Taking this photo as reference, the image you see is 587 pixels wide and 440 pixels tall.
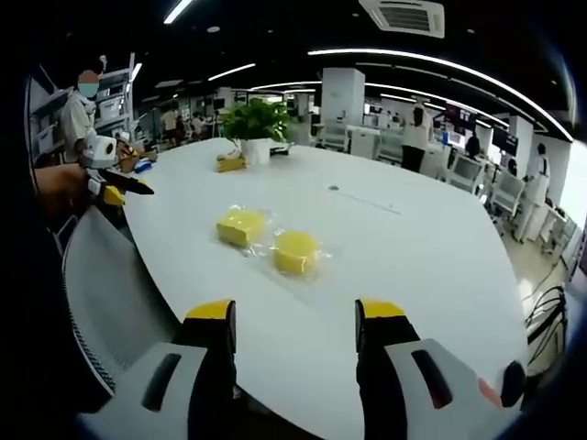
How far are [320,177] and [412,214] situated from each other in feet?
1.25

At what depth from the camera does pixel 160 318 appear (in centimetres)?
22.7

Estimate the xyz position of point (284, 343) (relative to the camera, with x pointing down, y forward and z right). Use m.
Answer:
(0.170, 0.220, -0.014)

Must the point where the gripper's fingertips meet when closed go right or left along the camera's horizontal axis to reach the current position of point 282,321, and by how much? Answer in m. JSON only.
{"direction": "left", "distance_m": 0.029}

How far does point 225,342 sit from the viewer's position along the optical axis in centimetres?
6.4

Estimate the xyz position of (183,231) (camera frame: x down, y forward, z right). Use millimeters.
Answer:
(37, 428, -278)

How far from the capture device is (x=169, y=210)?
0.51 metres

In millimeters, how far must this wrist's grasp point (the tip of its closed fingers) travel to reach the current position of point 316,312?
164

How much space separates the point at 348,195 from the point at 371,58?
197.19 inches

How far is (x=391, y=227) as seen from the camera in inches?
18.14

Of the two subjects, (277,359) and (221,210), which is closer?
(277,359)

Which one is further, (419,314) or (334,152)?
(334,152)

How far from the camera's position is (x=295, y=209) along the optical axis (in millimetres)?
530

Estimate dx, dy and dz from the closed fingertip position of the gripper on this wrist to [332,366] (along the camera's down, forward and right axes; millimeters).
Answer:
(135, 61, 36)

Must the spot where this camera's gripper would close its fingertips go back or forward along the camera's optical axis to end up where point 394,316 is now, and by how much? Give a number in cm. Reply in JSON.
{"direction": "back", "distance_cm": 5.3}

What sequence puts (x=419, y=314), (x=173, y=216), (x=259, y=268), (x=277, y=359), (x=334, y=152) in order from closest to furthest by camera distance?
(x=277, y=359), (x=419, y=314), (x=259, y=268), (x=173, y=216), (x=334, y=152)

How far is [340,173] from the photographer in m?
0.81

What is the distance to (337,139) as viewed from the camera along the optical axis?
3239mm

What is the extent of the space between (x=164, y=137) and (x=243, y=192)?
5.53 metres

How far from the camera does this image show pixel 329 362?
0.19 metres

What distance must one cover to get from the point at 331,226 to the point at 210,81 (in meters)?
6.51

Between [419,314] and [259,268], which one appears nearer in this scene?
[419,314]

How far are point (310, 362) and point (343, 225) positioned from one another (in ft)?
1.09

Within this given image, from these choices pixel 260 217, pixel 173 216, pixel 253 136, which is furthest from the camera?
pixel 253 136

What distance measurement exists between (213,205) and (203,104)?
19.648ft

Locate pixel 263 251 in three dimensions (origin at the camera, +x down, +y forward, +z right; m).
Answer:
(0.070, 0.381, -0.063)

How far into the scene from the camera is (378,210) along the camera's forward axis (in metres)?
0.54
